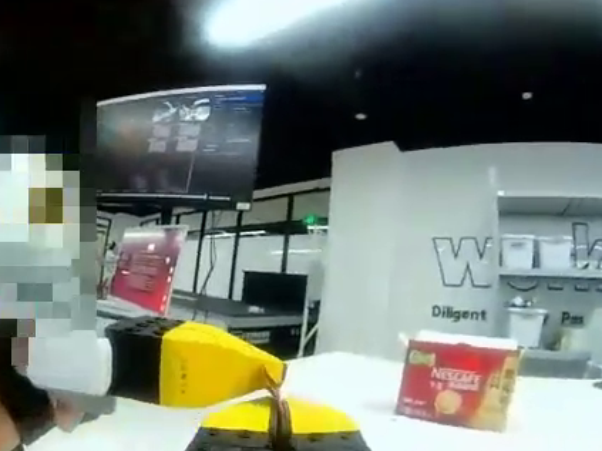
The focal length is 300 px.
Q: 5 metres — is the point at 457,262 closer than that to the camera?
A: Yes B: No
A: A
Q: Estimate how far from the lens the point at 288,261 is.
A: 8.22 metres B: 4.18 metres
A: B
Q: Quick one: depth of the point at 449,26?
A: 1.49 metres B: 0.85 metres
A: A
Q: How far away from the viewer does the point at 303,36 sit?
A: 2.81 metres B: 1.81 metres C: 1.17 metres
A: B
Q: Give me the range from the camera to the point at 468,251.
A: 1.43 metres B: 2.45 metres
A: B
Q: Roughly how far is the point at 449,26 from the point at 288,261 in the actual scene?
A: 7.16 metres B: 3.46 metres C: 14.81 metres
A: B
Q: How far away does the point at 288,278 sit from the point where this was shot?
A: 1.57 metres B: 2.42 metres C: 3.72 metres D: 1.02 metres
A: C
